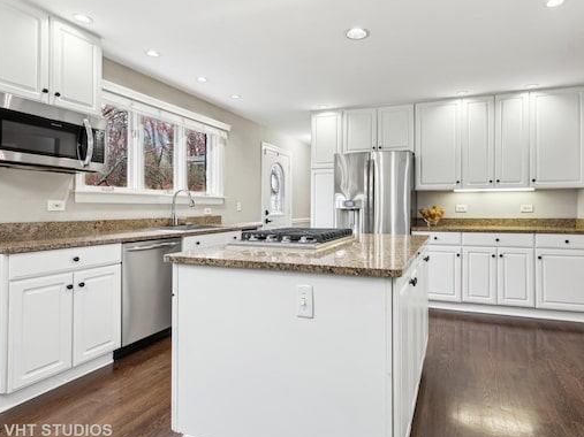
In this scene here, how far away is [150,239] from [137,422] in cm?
142

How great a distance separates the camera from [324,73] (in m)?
3.62

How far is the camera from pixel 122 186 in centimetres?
369

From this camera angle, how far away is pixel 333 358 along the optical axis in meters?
1.48

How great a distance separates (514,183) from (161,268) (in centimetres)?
366

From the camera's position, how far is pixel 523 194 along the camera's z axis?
431 centimetres

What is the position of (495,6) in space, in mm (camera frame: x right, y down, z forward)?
(1313, -1368, 2359)

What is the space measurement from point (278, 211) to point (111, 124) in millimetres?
3281

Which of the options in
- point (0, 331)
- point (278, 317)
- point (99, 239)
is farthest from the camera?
point (99, 239)

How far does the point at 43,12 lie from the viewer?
2.59 m

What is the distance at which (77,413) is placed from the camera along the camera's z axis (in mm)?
2153

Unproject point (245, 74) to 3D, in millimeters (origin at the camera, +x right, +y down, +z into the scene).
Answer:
(-439, -1395, 3703)

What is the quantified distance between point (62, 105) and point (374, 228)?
318 cm

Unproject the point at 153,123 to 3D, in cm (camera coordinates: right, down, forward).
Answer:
(-142, -99, 405)

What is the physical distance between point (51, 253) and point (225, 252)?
123 cm

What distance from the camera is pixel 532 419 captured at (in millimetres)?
1951

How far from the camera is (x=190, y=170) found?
4.58 m

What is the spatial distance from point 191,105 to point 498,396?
13.1ft

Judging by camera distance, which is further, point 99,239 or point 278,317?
point 99,239

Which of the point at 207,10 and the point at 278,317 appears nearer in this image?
the point at 278,317

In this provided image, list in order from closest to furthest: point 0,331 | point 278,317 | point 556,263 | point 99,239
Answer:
point 278,317
point 0,331
point 99,239
point 556,263

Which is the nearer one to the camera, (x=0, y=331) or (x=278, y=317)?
(x=278, y=317)

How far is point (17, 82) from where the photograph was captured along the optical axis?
97.9 inches
